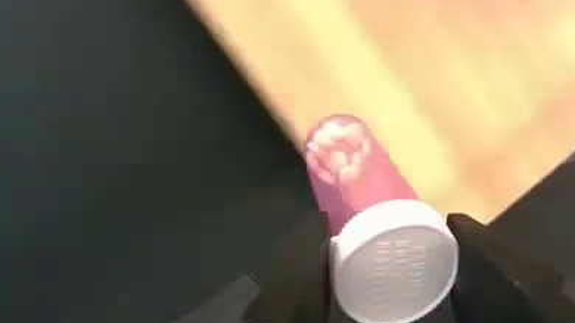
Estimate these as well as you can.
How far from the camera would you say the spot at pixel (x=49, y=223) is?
25.6 centimeters
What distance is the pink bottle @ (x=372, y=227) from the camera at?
8.6 centimeters
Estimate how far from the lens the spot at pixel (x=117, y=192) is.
25.7 centimeters
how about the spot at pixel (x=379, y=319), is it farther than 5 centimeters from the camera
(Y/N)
Y
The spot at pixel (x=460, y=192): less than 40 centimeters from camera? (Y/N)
Y
